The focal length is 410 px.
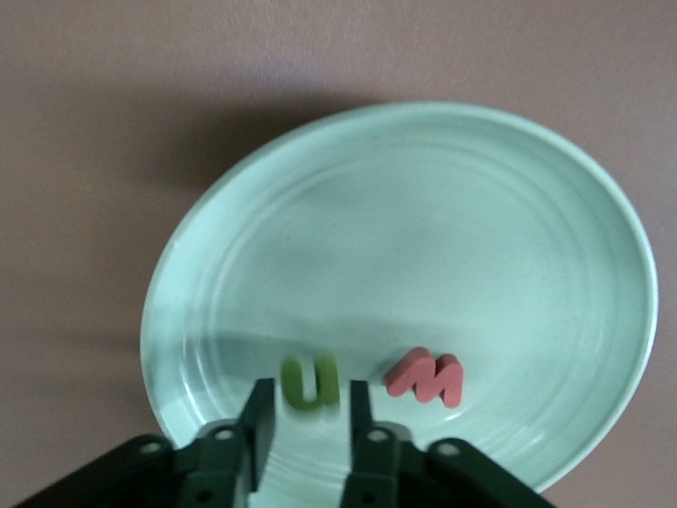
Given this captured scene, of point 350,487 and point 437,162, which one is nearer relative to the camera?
point 350,487

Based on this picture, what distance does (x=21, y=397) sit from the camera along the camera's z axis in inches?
7.28

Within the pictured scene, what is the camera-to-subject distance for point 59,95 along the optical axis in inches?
5.54

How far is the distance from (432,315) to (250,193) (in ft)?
0.306

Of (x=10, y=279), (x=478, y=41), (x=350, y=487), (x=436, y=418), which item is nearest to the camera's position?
(x=350, y=487)

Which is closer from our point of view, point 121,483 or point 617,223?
point 121,483

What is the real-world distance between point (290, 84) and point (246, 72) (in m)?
0.015

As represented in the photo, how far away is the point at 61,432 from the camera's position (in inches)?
7.62

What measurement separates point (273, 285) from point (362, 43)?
96mm

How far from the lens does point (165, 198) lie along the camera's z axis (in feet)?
0.512

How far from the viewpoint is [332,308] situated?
0.174 metres

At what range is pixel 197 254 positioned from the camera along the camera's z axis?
0.145 meters

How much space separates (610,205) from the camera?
0.463ft

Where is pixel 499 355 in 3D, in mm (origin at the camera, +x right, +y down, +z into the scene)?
(73, 46, 187)

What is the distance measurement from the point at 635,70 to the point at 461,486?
0.509 ft

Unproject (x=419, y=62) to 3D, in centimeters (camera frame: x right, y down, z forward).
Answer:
(2.8, -6.8, 14.4)

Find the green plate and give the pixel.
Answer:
(444, 202)

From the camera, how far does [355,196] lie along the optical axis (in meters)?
0.156
